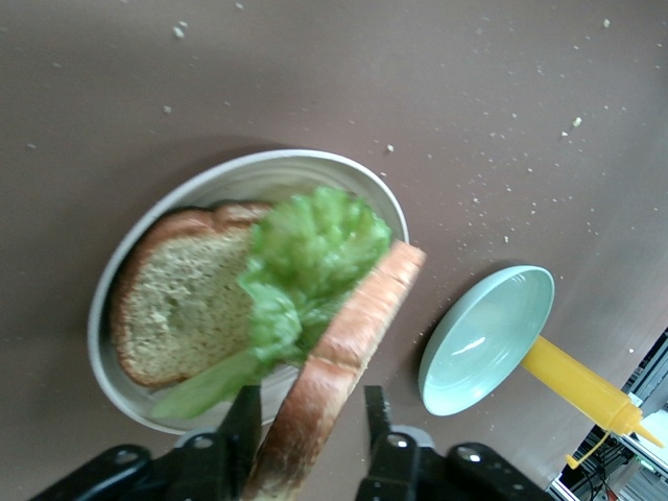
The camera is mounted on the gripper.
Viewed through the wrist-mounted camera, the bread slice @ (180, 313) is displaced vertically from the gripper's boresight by three centimetres up.
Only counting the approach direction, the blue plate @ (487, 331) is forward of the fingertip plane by thirty centimetres.
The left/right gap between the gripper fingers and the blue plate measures nineteen centimetres right.
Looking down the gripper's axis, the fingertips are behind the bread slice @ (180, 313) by four centimetres.
